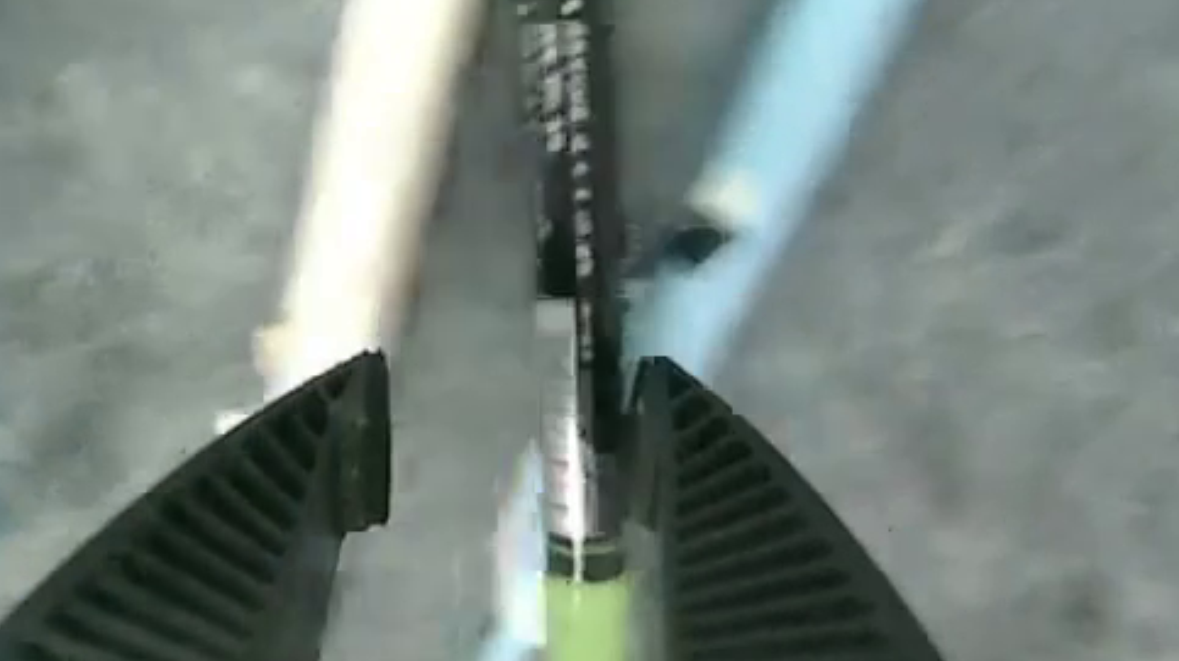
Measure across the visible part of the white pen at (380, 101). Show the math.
Real size ~ 1.6 cm
Opposite edges: (328, 88), (453, 120)
Size in the image = sqrt((453 - 328)**2 + (120 - 88)**2) = 129 px
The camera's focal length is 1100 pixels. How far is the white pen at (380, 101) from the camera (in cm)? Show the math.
Depth = focal length * real size / size in the image = 1100 * 1.6 / 129 = 13.6 cm
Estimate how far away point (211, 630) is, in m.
0.089
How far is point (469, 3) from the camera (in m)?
0.130
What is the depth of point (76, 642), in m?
0.087
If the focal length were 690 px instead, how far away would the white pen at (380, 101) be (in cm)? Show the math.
Depth = focal length * real size / size in the image = 690 * 1.6 / 129 = 8.6 cm
